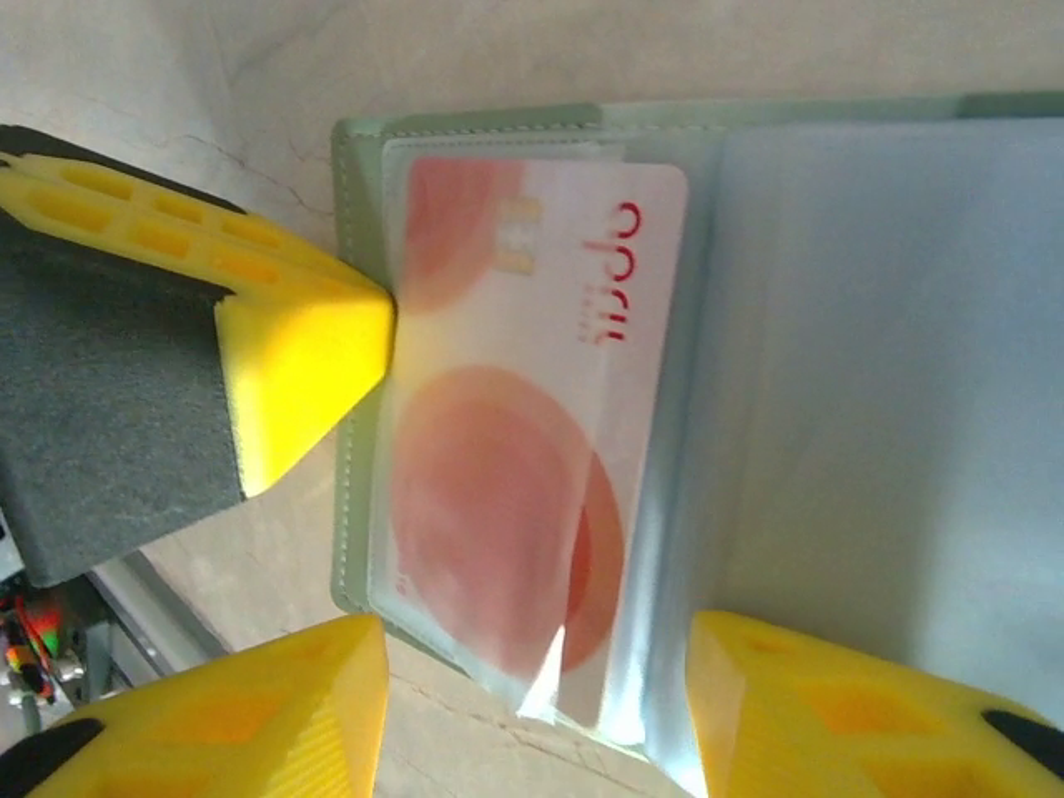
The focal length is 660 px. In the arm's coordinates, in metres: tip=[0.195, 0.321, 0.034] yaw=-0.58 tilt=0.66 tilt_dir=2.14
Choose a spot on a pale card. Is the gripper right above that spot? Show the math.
Pale card: pixel (499, 433)
Spot straight below the gripper: (578, 612)
Offset right in the picture ≈ -0.017 m
Offset up in the picture ≈ 0.026 m
Picture right, in the arm's axes = (cos(yaw), sin(yaw)) = (cos(-0.58), sin(-0.58)) = (0.836, -0.548)
Picture up, in the arm's axes = (-sin(yaw), cos(yaw)) = (0.548, 0.836)
Move = offset right × picture right + offset up × picture up = -0.017 × (0.836, -0.548) + 0.026 × (0.548, 0.836) = (0.000, 0.031) m
Goal = tip + move = (0.195, 0.321) + (0.000, 0.031) = (0.195, 0.352) m
Distance to move = √(0.000² + 0.031²) = 0.031 m
Lined up (within 0.02 m)? 0.031 ≥ 0.02, so no
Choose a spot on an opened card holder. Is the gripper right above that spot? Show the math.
Opened card holder: pixel (354, 158)
Spot straight below the gripper: (578, 612)
Offset right in the picture ≈ -0.058 m
Offset up in the picture ≈ 0.074 m
Picture right, in the arm's axes = (cos(yaw), sin(yaw)) = (cos(-0.58), sin(-0.58)) = (0.836, -0.548)
Picture up, in the arm's axes = (-sin(yaw), cos(yaw)) = (0.548, 0.836)
Move = offset right × picture right + offset up × picture up = -0.058 × (0.836, -0.548) + 0.074 × (0.548, 0.836) = (-0.008, 0.094) m
Goal = tip + move = (0.195, 0.321) + (-0.008, 0.094) = (0.187, 0.415) m
Distance to move = √((-0.008)² + 0.094²) = 0.094 m
Lined up (within 0.02 m)? 0.094 ≥ 0.02, so no
